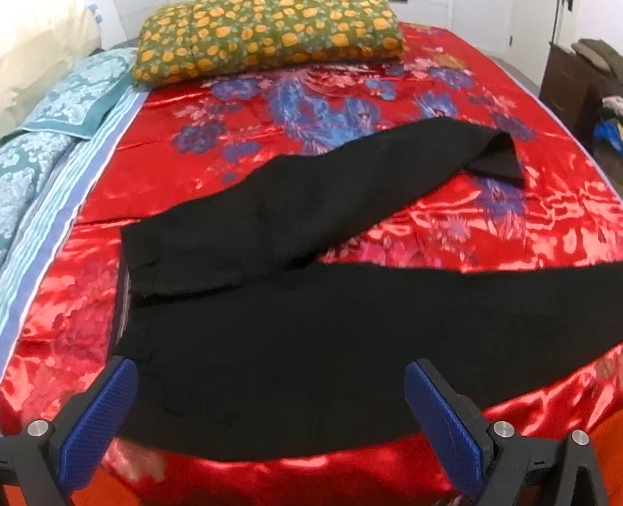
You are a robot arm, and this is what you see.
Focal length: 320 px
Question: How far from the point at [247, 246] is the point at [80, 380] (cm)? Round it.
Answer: 30 cm

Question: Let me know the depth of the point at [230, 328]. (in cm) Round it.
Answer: 36 cm

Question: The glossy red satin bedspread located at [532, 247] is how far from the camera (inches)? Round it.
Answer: 17 in

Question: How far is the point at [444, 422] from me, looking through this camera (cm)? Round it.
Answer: 8 cm

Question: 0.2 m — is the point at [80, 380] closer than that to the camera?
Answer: No

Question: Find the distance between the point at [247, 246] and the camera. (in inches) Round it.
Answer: 17 in

